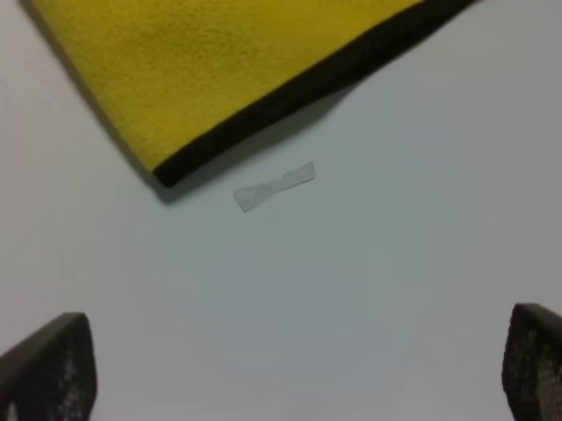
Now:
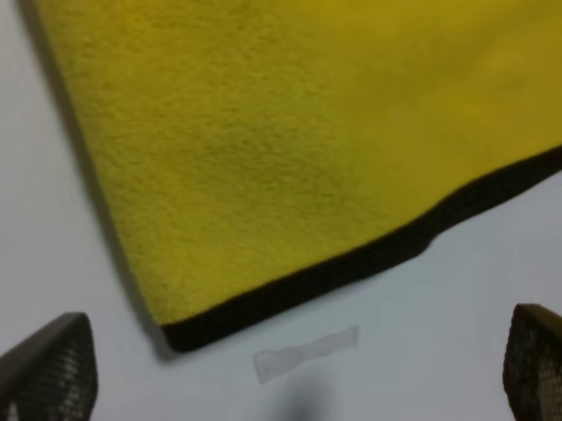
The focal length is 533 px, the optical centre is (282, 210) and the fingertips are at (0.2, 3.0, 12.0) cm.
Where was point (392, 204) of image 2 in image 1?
[295, 50]
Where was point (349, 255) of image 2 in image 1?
[273, 94]
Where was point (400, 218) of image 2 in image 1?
[307, 60]
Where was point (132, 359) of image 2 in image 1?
[142, 205]
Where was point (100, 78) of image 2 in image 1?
[61, 5]
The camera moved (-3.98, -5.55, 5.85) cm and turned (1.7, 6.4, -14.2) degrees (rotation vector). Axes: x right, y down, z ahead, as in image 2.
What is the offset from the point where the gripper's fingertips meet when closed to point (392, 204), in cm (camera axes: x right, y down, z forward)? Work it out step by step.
In image 1: (295, 50)
Lens distortion: small
Corrected for the turn = (295, 50) rotated by (-1.7, -6.4, 14.2) degrees = (273, 68)
Parallax in y = 68 - 204 = -136 px
Pixels from centre = 68 - 210 = -142 px
Depth = (focal length · move down - pixels from centre · move ahead) / parallax = (533 · (-5.55) - (-142) · 5.85) / (-136) = (-2958.15 - (-830.7)) / (-136) = -2127.45 / (-136) = 15.6 cm
Right of the camera = (x - centre x) · depth / focal length = (392 - 282) · 15.6 / 533 = 3.2 cm
Down from the camera = (y - centre y) · depth / focal length = (204 - 210) · 15.6 / 533 = -0.2 cm
Offset = (right, down, depth) - fingertips = (3.2, -0.2, 15.6) - (0.2, 3.0, 12.0) = (3.0, -3.2, 3.6) cm
Would the fingertips close on that exact spot? no
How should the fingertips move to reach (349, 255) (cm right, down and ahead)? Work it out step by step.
In image 1: (273, 94)
Lens distortion: small
Corrected for the turn = (273, 94) rotated by (-1.7, -6.4, 14.2) degrees = (241, 104)
Parallax in y = 104 - 255 = -151 px
Pixels from centre = 104 - 210 = -106 px
Depth = (focal length · move down - pixels from centre · move ahead) / parallax = (533 · (-5.55) - (-106) · 5.85) / (-151) = (-2958.15 - (-620.1)) / (-151) = -2338.05 / (-151) = 15.5 cm
Right of the camera = (x - centre x) · depth / focal length = (349 - 282) · 15.5 / 533 = 1.9 cm
Down from the camera = (y - centre y) · depth / focal length = (255 - 210) · 15.5 / 533 = 1.3 cm
Offset = (right, down, depth) - fingertips = (1.9, 1.3, 15.5) - (0.2, 3.0, 12.0) = (1.7, -1.7, 3.5) cm
Would the fingertips close on that exact spot? no
